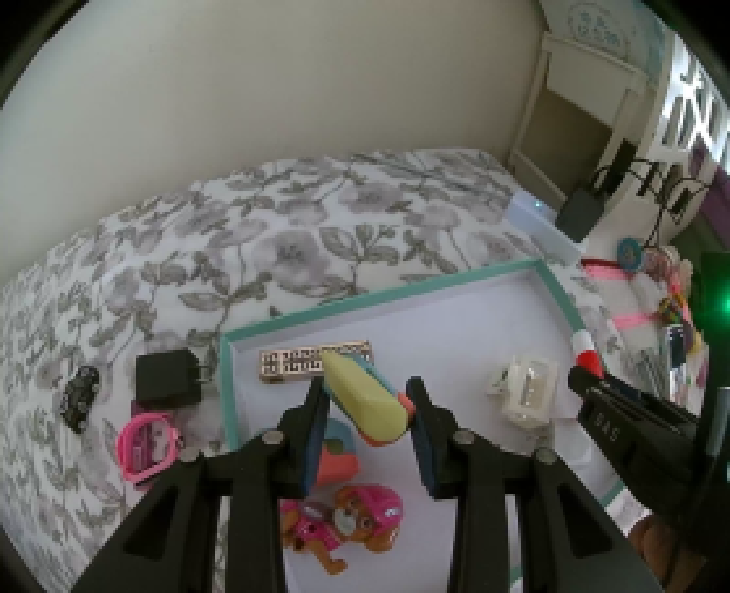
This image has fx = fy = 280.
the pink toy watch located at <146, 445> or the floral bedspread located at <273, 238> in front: The pink toy watch
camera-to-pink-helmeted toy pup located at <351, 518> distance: 12.2 cm
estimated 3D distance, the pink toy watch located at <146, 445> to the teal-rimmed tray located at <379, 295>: 22.7 cm
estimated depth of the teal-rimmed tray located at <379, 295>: 20.7 cm
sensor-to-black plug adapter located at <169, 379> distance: 16.7 cm
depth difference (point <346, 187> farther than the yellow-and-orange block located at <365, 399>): 22.3 cm
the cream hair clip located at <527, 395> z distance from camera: 16.8 cm
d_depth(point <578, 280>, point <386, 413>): 16.8 cm
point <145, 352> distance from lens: 20.2 cm
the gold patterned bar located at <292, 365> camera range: 18.7 cm
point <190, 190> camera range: 32.6 cm
